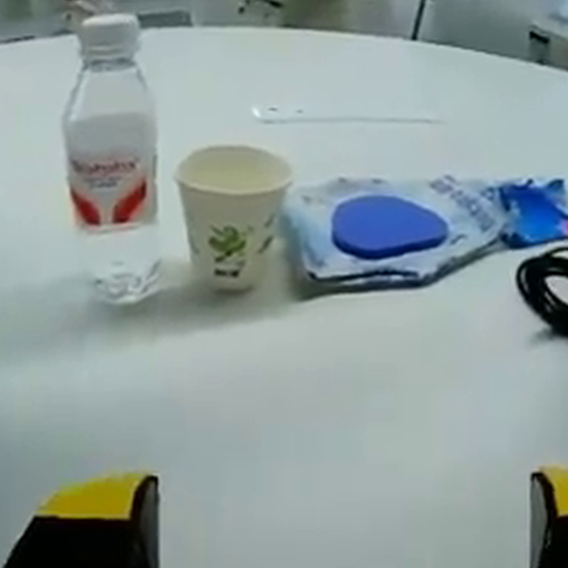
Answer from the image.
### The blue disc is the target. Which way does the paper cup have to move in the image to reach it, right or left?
Right.

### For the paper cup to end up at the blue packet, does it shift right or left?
Right.

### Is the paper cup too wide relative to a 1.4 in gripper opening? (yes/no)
Yes.

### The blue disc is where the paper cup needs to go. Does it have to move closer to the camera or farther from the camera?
Farther.

